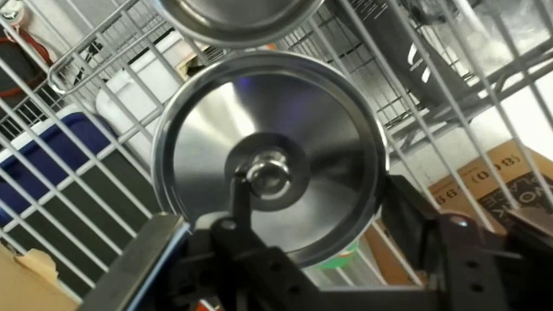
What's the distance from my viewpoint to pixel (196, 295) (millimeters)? 114 mm
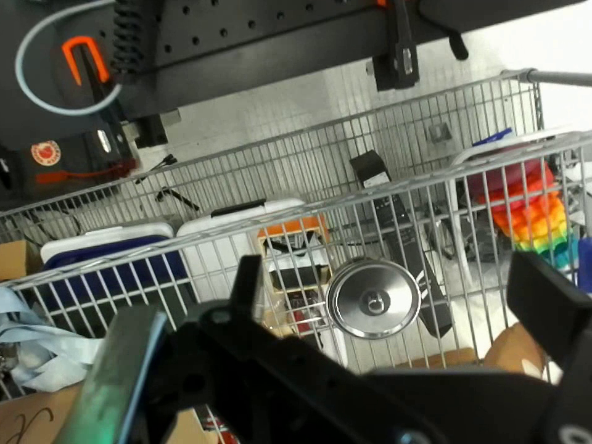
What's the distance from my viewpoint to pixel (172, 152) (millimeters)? 1188 mm
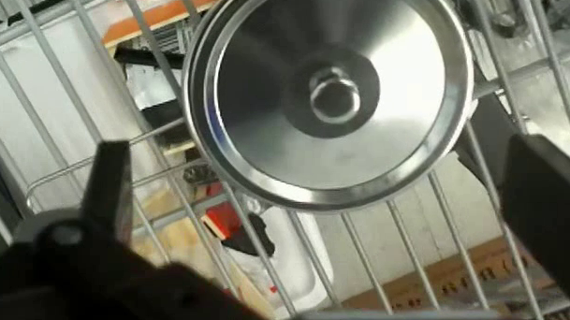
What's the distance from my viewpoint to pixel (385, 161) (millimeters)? 272 mm
